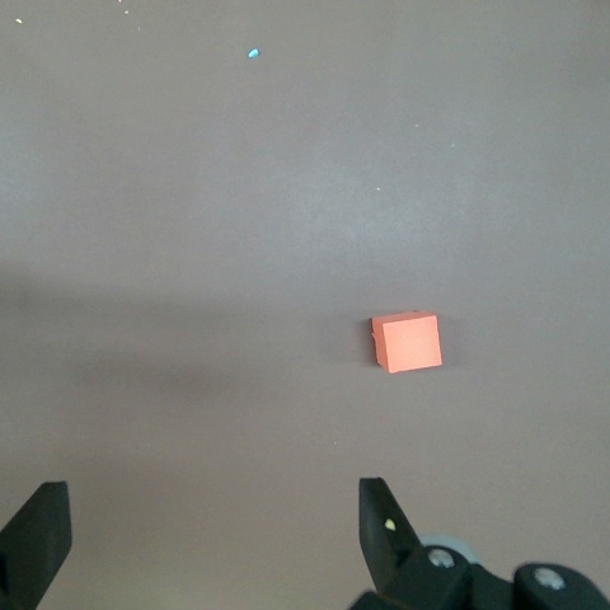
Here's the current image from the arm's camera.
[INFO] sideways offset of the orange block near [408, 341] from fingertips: 19.7 centimetres right
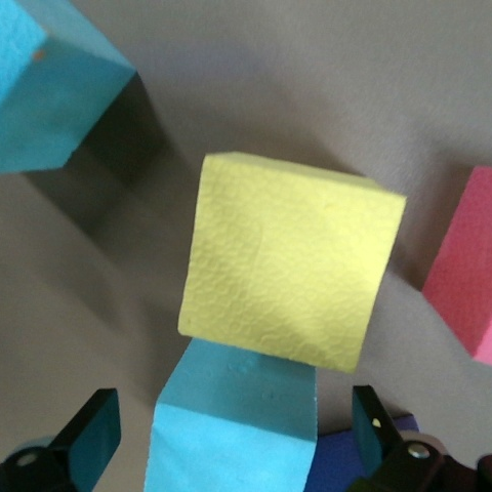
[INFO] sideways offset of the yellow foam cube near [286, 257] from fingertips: 1.7 centimetres right
